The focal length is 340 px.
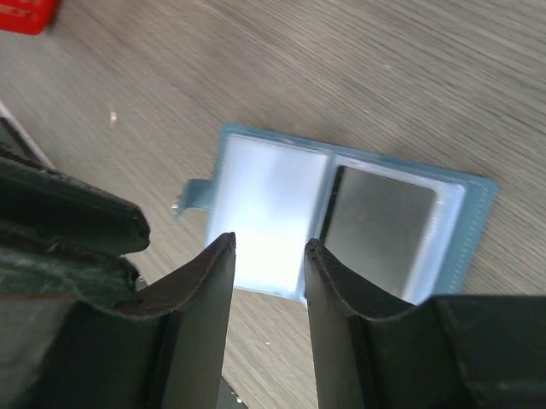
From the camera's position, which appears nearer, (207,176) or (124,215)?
(124,215)

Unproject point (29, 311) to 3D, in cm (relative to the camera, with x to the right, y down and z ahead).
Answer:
(-2.5, 1.1, 3.4)

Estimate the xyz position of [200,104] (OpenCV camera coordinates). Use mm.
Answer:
(-56, -75, 250)

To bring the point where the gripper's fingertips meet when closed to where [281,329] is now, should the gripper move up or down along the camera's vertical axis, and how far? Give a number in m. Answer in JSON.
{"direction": "down", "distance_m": 0.070}

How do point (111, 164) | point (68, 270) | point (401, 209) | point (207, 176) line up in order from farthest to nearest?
point (111, 164) → point (207, 176) → point (401, 209) → point (68, 270)

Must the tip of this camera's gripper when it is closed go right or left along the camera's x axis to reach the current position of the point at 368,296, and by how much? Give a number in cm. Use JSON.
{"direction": "right", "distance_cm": 2.6}

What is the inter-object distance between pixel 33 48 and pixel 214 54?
0.834 ft

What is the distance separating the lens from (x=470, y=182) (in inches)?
6.42

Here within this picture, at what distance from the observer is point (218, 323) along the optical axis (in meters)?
0.109

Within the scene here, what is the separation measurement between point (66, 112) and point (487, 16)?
36.3 cm

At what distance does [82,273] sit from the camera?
3.17 inches

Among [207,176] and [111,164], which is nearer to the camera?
[207,176]

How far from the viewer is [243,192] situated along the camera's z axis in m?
0.198

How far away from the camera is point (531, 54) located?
151mm

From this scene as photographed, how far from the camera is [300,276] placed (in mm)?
208

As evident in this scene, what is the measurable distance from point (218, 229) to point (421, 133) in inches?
5.00

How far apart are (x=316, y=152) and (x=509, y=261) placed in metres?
0.112

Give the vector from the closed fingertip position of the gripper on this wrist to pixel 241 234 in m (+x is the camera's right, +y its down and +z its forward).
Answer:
(-0.018, 0.001, 0.058)

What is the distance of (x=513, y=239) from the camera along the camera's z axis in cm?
16.0

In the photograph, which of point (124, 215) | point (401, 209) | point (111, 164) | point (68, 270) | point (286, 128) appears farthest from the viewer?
point (111, 164)

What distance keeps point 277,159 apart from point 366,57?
0.249 ft

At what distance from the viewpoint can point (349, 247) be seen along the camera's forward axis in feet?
0.623

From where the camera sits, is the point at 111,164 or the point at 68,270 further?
the point at 111,164

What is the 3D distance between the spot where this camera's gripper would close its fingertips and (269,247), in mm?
59

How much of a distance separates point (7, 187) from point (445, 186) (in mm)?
174

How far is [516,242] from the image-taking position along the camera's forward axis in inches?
6.29

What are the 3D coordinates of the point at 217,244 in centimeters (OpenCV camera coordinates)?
(-2.3, 1.6, 13.3)
